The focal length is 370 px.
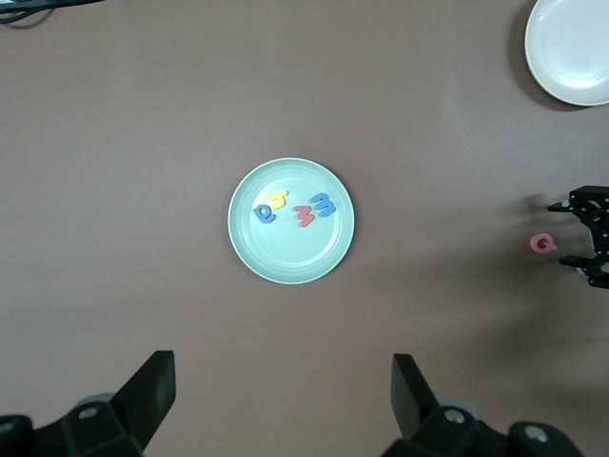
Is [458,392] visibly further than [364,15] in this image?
Yes

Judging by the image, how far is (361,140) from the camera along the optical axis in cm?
58.9

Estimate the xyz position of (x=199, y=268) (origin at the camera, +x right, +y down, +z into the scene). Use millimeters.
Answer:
(-181, 59, 618)

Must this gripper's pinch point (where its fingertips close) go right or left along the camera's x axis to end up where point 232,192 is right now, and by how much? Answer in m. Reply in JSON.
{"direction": "left", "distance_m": 0.112}

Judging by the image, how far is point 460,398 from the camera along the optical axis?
24.50 inches

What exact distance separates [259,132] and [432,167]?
11.14 inches

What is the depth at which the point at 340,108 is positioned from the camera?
586mm

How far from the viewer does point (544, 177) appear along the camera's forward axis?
1.915 ft

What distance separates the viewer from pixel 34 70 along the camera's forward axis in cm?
59.9

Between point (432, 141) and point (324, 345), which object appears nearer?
point (432, 141)

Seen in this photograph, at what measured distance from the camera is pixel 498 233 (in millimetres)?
595

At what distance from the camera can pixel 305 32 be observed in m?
0.577

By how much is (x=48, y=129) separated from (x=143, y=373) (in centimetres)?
64.6

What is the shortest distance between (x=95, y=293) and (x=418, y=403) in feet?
2.140

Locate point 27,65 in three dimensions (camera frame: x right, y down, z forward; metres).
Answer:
(-0.458, -0.274, 0.599)

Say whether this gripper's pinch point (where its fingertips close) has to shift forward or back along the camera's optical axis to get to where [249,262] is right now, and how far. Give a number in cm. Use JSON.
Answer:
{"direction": "forward", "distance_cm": 42.9}

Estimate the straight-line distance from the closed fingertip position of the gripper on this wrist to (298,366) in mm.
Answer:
491

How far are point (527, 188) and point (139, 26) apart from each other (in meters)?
0.675

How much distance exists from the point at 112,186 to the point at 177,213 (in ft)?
0.388

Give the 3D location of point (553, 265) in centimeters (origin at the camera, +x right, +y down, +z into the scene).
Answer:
(40.1, 5.3, 59.7)

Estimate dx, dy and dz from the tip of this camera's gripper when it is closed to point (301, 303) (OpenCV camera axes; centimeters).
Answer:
(0.0, 5.6, 45.3)

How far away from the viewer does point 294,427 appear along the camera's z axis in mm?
637

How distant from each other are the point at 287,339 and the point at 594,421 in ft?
1.750

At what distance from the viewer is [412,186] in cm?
59.3
